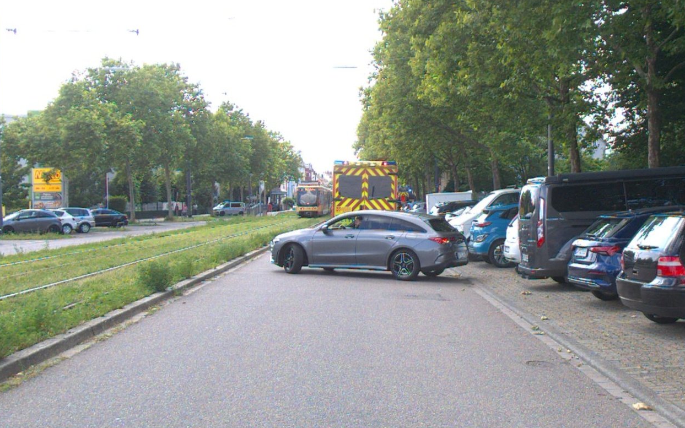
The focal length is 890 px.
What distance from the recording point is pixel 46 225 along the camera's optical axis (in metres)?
51.5

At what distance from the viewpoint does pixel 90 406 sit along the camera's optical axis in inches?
274

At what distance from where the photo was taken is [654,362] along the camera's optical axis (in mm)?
8608

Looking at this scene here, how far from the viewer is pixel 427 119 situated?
5752cm

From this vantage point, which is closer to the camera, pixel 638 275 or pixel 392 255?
pixel 638 275

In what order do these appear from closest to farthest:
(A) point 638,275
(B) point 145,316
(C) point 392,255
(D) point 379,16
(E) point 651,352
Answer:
(E) point 651,352, (A) point 638,275, (B) point 145,316, (C) point 392,255, (D) point 379,16

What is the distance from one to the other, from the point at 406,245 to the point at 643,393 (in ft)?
38.3

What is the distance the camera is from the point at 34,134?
56.2 metres

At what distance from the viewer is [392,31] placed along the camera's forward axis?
21.7 metres

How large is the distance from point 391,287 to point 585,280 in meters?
4.67

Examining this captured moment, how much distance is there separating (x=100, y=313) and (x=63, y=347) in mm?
2241

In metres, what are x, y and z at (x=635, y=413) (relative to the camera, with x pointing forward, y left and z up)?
(6.72, -2.25, -1.47)

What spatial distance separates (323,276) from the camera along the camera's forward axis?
774 inches

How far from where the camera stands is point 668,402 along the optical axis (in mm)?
6970

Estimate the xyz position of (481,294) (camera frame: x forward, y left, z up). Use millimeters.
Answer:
(15978, -2519, -1403)

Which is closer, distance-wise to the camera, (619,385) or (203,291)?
(619,385)

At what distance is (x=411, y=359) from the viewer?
9138 millimetres

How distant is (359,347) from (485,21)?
12.4 metres

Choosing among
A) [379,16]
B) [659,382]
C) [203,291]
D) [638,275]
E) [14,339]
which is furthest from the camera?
[379,16]

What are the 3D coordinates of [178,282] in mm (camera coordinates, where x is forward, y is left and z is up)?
(16350, 2947, -1181)

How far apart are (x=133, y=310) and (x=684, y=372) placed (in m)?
7.32

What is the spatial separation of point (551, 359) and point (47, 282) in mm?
11424

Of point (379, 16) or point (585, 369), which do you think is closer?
point (585, 369)
